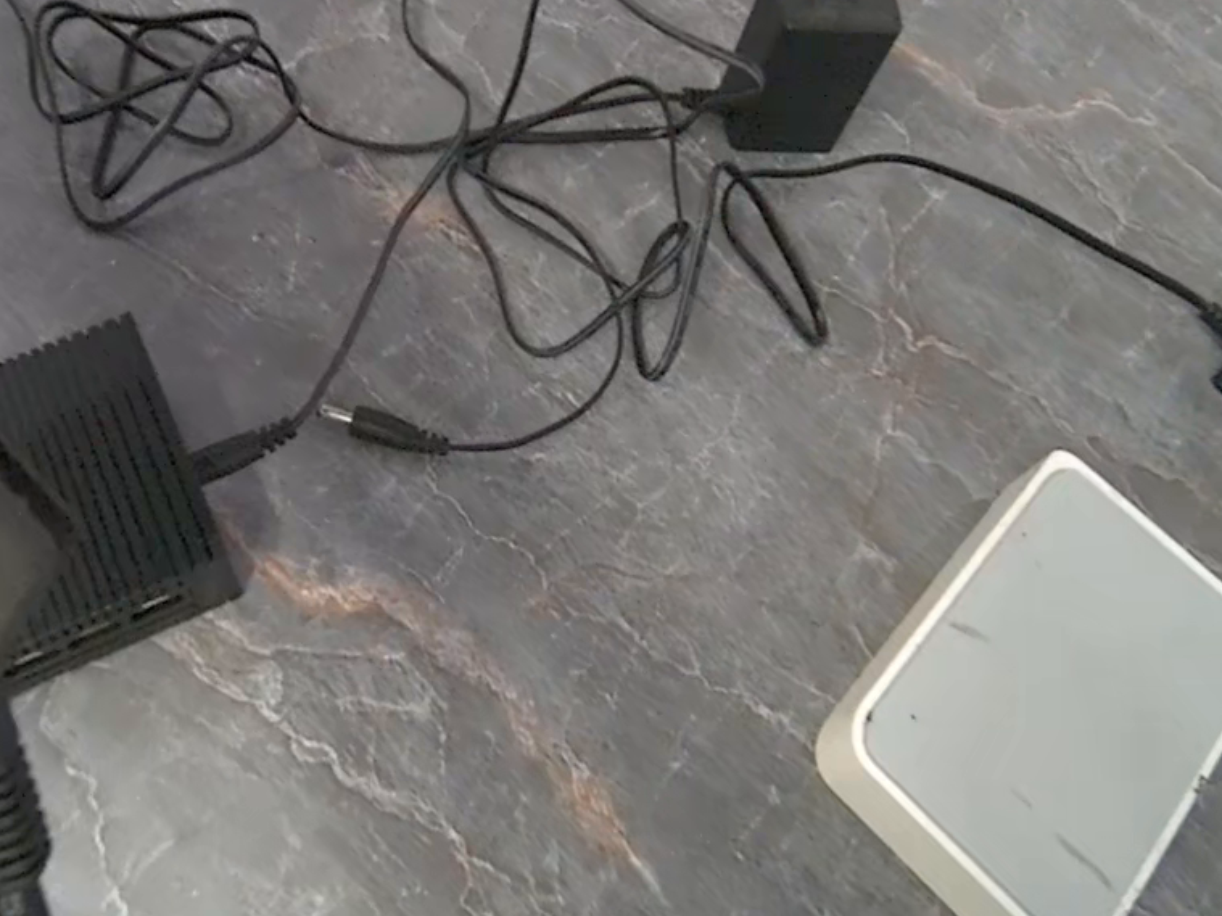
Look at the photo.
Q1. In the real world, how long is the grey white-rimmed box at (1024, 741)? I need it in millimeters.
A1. Estimated 106mm.

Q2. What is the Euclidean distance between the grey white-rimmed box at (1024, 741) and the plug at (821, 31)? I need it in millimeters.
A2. ~181mm

